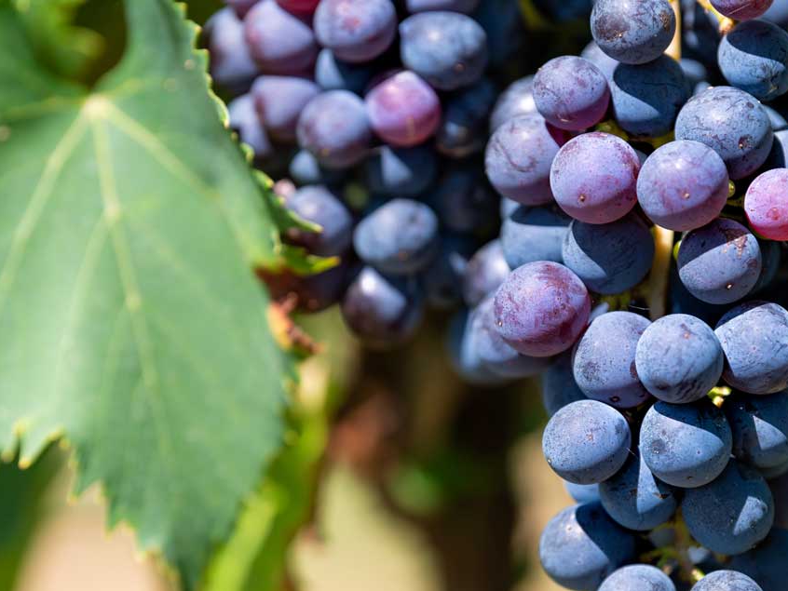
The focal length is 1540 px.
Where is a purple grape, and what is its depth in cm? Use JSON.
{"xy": [541, 308], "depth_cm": 25.8}
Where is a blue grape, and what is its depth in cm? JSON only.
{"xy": [682, 185], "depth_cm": 24.5}
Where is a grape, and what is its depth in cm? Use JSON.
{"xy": [583, 547], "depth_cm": 26.7}
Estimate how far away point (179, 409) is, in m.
0.297
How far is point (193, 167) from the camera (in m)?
0.297
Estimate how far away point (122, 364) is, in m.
0.296
